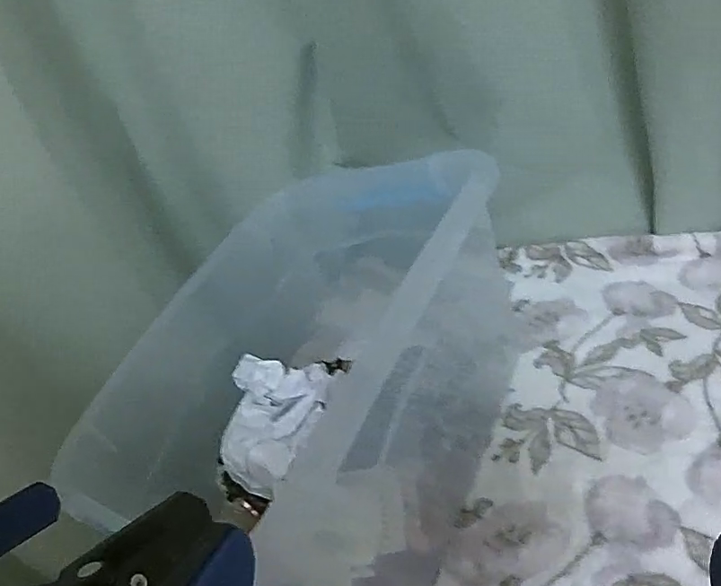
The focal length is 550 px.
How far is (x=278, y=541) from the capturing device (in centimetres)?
17.7

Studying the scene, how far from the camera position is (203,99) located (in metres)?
0.435

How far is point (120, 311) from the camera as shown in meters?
0.460

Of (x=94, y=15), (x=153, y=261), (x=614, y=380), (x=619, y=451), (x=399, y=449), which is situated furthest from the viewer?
(x=153, y=261)

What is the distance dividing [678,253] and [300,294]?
32.0 centimetres

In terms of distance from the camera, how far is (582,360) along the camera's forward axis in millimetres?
374

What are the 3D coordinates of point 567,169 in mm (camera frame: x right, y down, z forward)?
(166, -106, 421)

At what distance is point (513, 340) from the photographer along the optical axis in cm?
38.9

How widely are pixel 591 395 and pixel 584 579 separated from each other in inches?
5.29

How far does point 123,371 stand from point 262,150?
23.3 cm

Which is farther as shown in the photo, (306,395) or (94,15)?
(94,15)

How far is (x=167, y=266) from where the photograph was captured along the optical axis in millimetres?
498

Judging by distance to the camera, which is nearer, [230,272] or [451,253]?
[451,253]

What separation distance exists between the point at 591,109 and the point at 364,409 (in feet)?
1.016

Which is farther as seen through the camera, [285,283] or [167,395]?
[285,283]

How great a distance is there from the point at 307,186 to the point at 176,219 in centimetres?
15.1

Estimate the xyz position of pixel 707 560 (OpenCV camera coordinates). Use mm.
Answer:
(179, 140, 221)

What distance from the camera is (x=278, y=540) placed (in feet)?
0.582

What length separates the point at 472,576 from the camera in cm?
28.3

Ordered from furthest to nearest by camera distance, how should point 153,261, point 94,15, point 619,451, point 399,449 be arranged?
point 153,261 → point 94,15 → point 619,451 → point 399,449

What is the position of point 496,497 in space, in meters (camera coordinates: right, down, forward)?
(0.083, 0.128, 0.319)

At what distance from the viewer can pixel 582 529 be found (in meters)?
0.274

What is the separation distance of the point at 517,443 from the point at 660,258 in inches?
8.23
